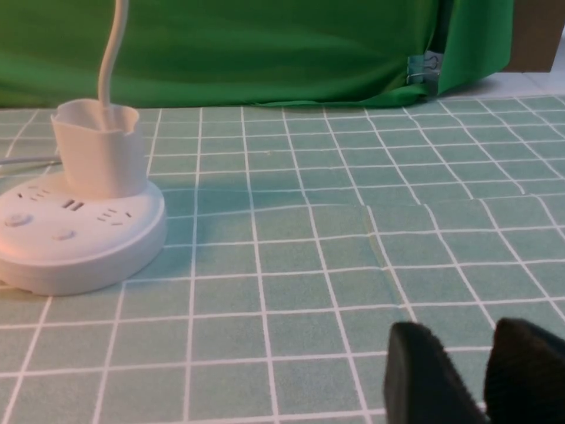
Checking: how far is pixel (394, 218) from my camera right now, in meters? 0.444 m
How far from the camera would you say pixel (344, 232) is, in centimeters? 42.4 cm
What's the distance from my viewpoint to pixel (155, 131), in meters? 0.579 m
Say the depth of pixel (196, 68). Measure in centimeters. 63.3 cm
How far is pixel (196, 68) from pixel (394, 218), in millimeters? 323 mm
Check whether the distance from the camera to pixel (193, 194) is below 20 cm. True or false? false
